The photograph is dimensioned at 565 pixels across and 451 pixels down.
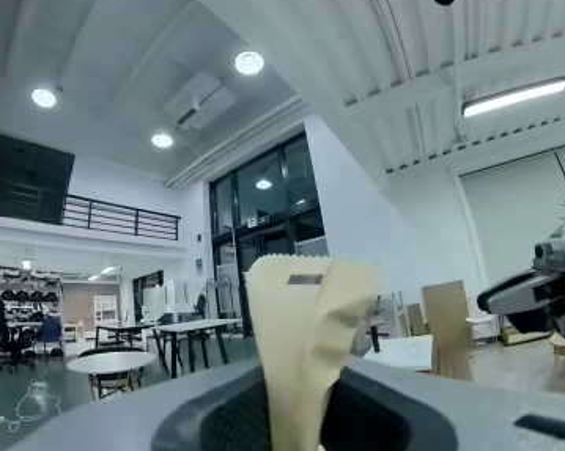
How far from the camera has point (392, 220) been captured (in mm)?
3723

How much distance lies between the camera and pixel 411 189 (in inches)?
142.18

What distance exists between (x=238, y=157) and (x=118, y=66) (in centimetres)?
368.0

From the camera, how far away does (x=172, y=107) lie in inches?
195.24

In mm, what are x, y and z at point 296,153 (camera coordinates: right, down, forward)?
(333, -1738, 5559)

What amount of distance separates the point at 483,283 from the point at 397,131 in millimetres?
2520

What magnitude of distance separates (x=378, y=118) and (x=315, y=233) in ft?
9.45

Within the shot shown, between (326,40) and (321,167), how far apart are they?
3.18m

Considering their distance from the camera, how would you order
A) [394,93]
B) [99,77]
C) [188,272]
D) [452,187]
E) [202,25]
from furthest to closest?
1. [188,272]
2. [99,77]
3. [202,25]
4. [452,187]
5. [394,93]

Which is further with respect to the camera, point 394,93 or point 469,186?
point 469,186

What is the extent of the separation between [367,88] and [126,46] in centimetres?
524.5

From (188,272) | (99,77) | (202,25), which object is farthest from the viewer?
(188,272)

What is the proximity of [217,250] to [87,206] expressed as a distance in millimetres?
3652

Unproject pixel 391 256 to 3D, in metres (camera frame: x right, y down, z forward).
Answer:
(1.784, 0.510, 3.658)

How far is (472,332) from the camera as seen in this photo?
2733 millimetres

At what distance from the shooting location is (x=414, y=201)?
11.686 ft

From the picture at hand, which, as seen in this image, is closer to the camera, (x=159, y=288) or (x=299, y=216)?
(x=299, y=216)

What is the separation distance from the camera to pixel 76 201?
15.957 ft

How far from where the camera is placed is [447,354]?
264.0 centimetres

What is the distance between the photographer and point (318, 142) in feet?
15.57

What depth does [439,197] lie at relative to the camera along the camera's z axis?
131.74 inches

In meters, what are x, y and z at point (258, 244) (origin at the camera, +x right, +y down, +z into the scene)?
(-0.573, 0.456, 5.707)
